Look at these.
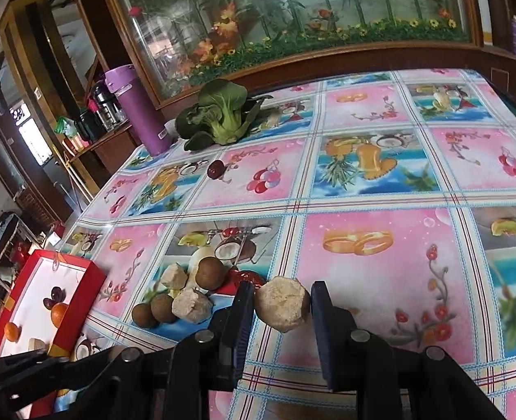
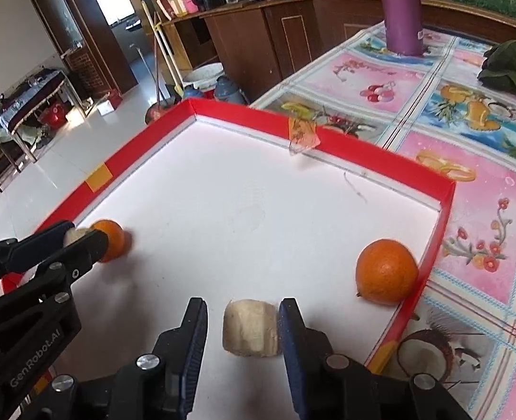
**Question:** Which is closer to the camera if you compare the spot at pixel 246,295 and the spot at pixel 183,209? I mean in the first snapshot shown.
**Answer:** The spot at pixel 246,295.

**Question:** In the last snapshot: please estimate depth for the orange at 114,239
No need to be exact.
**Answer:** 7 inches.

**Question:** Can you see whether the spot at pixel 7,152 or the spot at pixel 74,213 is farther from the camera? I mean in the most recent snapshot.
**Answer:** The spot at pixel 7,152.

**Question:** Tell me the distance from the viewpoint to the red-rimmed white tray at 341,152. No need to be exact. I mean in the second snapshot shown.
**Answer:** 8 inches.

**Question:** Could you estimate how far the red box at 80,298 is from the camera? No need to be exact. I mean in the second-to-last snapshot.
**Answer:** 9 inches.

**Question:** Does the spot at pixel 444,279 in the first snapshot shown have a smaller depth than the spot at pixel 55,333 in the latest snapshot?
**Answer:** No.

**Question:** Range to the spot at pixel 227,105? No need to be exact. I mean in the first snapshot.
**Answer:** 14 inches.

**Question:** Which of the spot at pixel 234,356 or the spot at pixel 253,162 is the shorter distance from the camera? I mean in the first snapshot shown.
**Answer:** The spot at pixel 234,356.

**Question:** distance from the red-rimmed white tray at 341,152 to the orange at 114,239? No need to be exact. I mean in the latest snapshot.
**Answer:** 7 inches.

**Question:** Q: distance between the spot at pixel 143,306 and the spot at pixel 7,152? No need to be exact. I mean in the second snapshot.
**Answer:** 154 inches.

